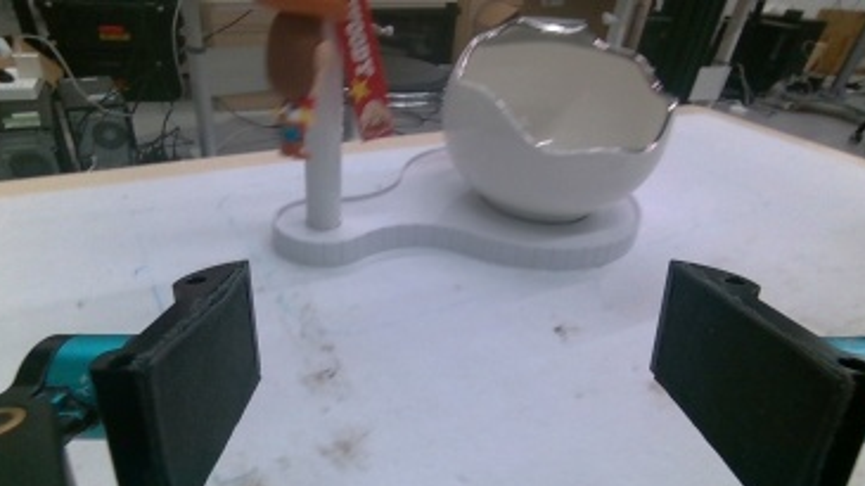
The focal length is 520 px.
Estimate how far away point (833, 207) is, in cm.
44.8
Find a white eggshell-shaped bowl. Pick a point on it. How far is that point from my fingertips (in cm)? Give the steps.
Where the fingertips would meet: pixel (457, 313), depth ≈ 11.2 cm
White eggshell-shaped bowl: pixel (553, 126), depth ≈ 37.0 cm
Ahead = object depth - fingertip depth = 37.0 - 11.2 = 25.8 cm
Right of the fingertips ≈ 9.4 cm
Down from the fingertips ≈ -11.9 cm
Distance = √(ahead² + right² + down²) = √(25.8² + 9.4² + (-11.9)²) = 29.9 cm
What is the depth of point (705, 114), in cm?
70.0
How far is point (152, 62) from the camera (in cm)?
235.1
